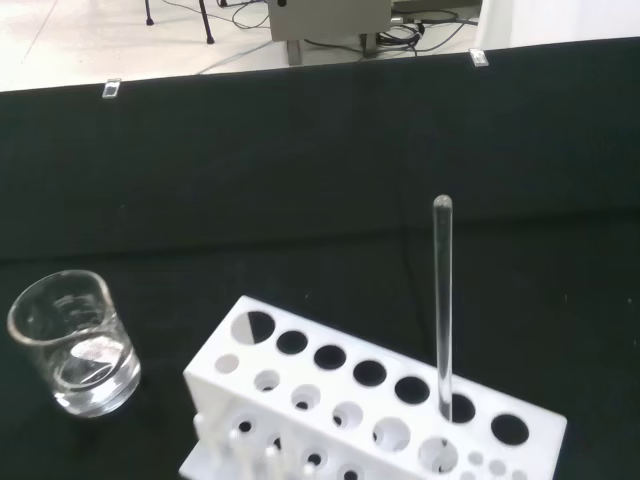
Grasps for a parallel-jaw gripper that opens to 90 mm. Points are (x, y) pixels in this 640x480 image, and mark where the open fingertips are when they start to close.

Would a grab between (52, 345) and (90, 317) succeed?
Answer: No

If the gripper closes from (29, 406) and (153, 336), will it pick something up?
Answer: No

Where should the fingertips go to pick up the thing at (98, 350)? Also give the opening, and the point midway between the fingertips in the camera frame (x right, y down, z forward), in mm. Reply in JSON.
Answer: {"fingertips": [[9, 362], [129, 300]], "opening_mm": 90, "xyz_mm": [-184, 66, 451]}

